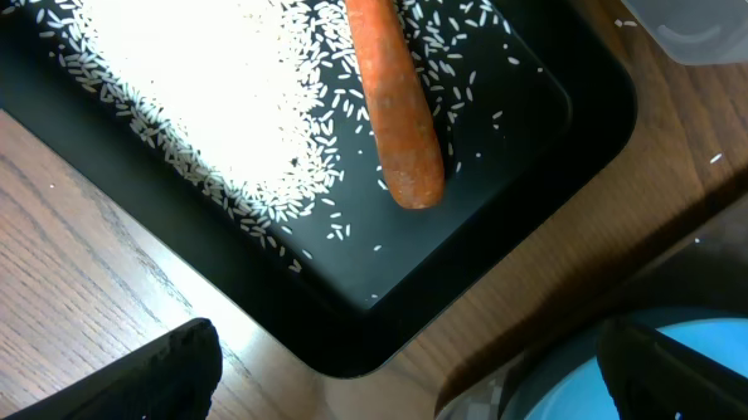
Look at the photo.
If an object at the centre and the black tray @ (x=504, y=206) were listed from right to left, would the black tray @ (x=504, y=206) be listed before or after the centre object? Answer: Before.
Pulling the black tray @ (x=504, y=206) to centre it in the picture: is the trailing edge its right or left side? Answer: Right.
In a Ken Burns effect going from the carrot stick @ (x=393, y=93) to the rice @ (x=189, y=68), does the view drift right or left? Answer: Left.
Looking from the camera, where would a wedge on the rice @ (x=189, y=68) stop it from drifting sideways into the carrot stick @ (x=393, y=93), left or right? Answer: Right.
